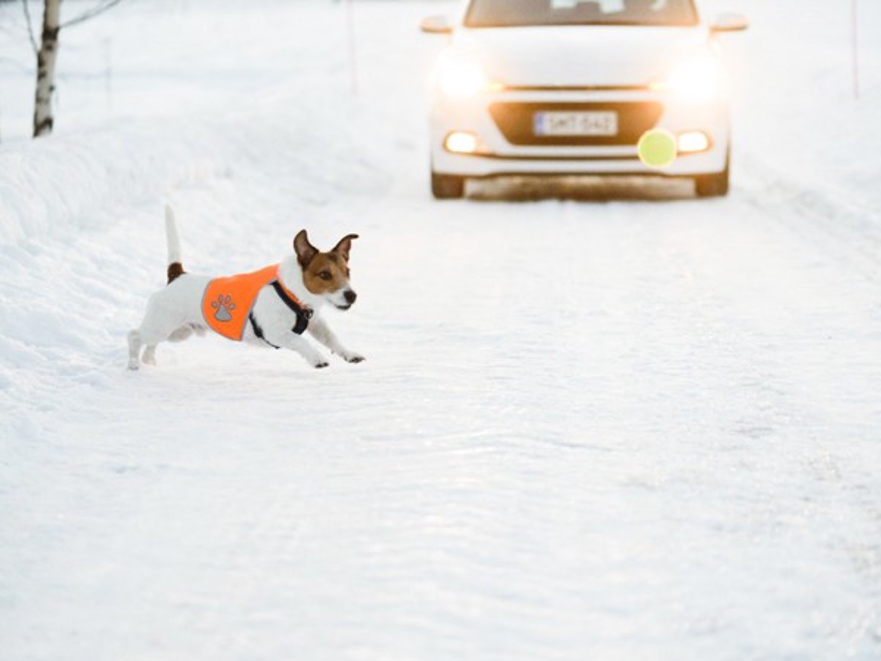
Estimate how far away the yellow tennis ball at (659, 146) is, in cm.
1013.3
